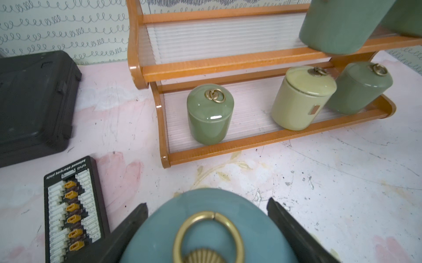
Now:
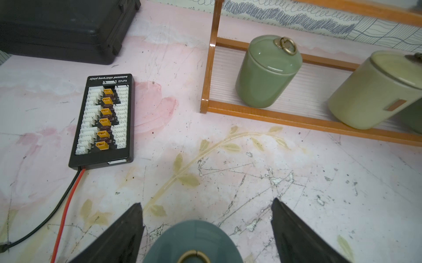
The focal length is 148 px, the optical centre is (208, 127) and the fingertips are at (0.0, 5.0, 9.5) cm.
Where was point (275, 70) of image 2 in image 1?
[214, 119]
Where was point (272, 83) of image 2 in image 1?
[217, 124]
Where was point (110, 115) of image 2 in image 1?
[78, 209]
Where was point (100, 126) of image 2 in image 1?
[70, 226]
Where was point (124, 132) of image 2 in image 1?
[96, 221]
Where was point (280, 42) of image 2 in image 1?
[209, 94]
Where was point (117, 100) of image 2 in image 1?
[81, 189]
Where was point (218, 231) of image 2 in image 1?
out of view
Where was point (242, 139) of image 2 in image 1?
[209, 176]
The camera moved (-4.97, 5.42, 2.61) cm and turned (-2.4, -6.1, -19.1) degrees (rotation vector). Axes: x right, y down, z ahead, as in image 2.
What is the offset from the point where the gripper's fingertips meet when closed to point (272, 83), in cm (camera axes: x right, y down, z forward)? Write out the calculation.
In image 1: (217, 124)
Lens distortion: small, but non-square pixels can throw off triangulation
Estimated depth ≈ 19.8 cm
Right of the camera ≈ 8.6 cm
Down from the camera ≈ -5.6 cm
From the fingertips = (right, down, depth) - fingertips = (8.6, -5.6, 19.8) - (0.0, 5.0, 9.5) = (8.6, -10.6, 10.3) cm
Would closing now pinch that exact spot? no
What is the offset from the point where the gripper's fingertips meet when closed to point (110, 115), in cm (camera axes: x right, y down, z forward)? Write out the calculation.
In image 1: (78, 209)
Lens distortion: small, but non-square pixels can throw off triangulation
Estimated depth ≈ 21.0 cm
Right of the camera = (x - centre x) × depth / focal length = (110 - 208) × 21.0 / 148 = -13.9 cm
Down from the camera = (y - centre y) × depth / focal length = (115 - 127) × 21.0 / 148 = -1.7 cm
From the fingertips = (right, down, depth) - fingertips = (-13.9, -1.7, 21.0) - (0.0, 5.0, 9.5) = (-13.9, -6.7, 11.5) cm
Would closing now pinch that exact spot? no
